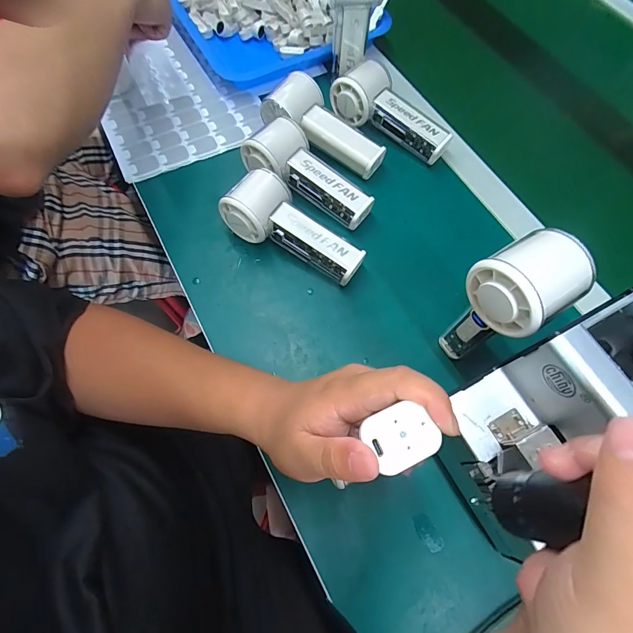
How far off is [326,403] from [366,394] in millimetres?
25

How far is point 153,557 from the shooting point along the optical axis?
0.282 meters

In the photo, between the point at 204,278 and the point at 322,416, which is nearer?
the point at 322,416

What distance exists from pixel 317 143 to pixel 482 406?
0.329 meters

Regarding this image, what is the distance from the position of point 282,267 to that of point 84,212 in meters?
0.442

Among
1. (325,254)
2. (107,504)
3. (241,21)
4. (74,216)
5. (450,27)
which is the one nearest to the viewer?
(107,504)

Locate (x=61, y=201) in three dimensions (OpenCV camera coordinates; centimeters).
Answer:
(-42.0, -18.9, 61.1)

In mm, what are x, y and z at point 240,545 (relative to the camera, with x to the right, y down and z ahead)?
(-103, 310, 502)

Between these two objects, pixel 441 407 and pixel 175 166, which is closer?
pixel 441 407

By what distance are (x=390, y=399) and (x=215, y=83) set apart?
0.504m

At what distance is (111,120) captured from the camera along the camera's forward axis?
0.458 meters

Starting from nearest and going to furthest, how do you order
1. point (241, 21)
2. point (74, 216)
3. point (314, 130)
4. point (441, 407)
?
point (441, 407) → point (314, 130) → point (241, 21) → point (74, 216)

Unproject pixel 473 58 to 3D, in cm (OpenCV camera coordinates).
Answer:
(33.2, -54.4, 78.2)

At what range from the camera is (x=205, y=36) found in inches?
20.25

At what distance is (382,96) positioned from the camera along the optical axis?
0.427 meters

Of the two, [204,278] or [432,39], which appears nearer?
[204,278]

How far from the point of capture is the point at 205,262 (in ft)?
1.344

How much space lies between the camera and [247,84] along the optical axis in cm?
47.9

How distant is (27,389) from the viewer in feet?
0.822

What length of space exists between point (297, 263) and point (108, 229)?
43.0cm

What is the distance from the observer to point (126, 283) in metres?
0.638

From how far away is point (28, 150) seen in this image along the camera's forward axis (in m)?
0.260

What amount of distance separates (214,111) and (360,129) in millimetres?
195
